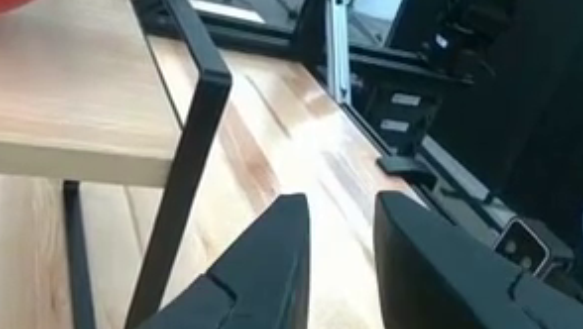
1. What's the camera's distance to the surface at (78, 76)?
about 24.4 cm
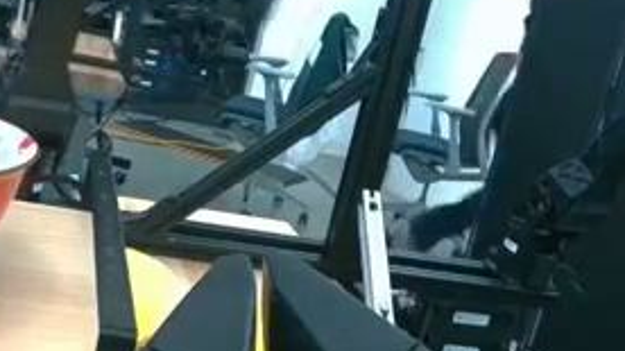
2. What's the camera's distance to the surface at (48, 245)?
about 33.0 cm
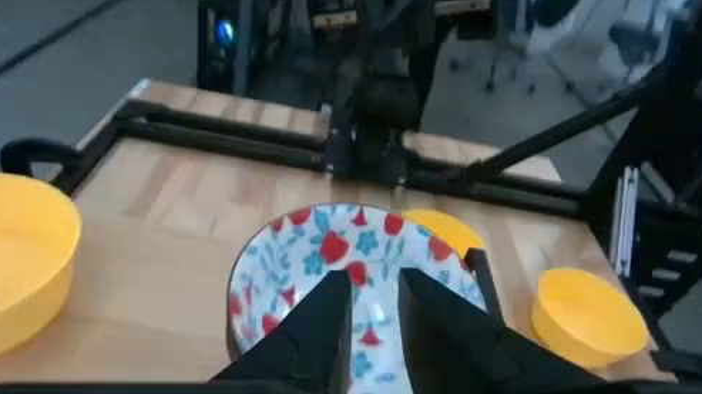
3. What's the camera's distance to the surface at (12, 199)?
about 27.1 cm
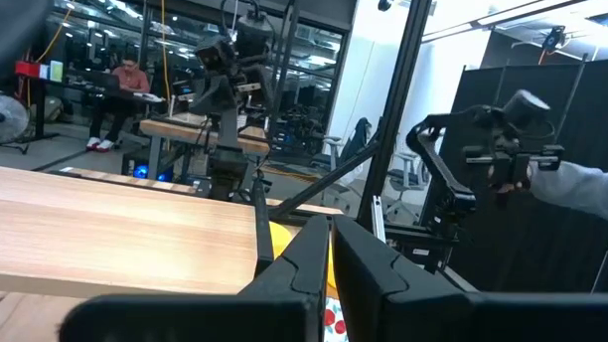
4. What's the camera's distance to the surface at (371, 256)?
about 7.4 cm
